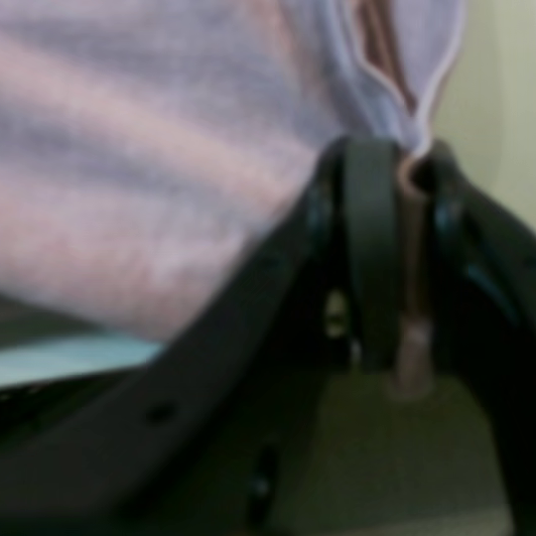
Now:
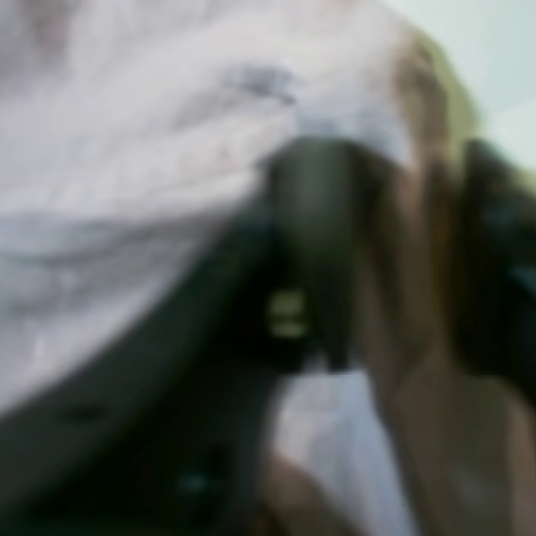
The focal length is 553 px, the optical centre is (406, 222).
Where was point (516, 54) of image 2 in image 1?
out of view
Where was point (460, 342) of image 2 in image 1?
moved
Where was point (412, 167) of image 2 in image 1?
moved
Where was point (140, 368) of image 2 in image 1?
on the gripper
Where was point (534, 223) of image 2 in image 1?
on the gripper
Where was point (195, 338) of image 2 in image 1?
on the gripper
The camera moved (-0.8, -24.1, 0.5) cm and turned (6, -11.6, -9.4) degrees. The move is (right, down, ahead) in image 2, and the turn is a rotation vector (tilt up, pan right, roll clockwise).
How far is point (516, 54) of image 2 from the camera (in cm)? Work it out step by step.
Same point in image 1: out of view, so can't triangulate
Estimated depth ~ 12.0 cm
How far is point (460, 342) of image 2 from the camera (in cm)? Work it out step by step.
Same point in image 1: it moved, so can't triangulate
Estimated depth ~ 10.6 cm
